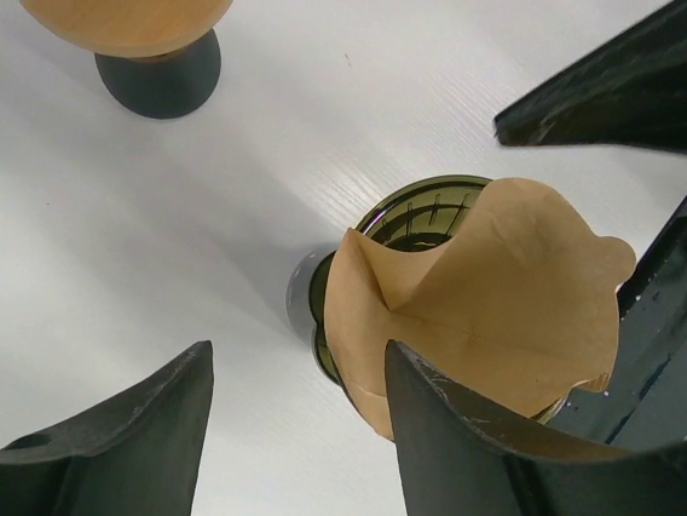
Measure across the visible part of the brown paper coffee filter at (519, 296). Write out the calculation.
Actual size ≈ 10.9 cm
Opposite edges: (334, 359), (634, 257)
Size in pixels = √((634 − 334)² + (359 − 257)²) = 317 px
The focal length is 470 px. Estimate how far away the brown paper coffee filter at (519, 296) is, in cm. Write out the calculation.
Depth = focal length × actual size / size in pixels = 470 × 10.9 / 317 = 16.2 cm
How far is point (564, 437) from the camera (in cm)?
7.4
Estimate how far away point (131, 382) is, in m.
0.348
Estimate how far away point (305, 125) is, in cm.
37.0
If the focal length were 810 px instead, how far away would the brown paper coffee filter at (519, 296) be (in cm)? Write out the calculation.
Depth = focal length × actual size / size in pixels = 810 × 10.9 / 317 = 27.9 cm
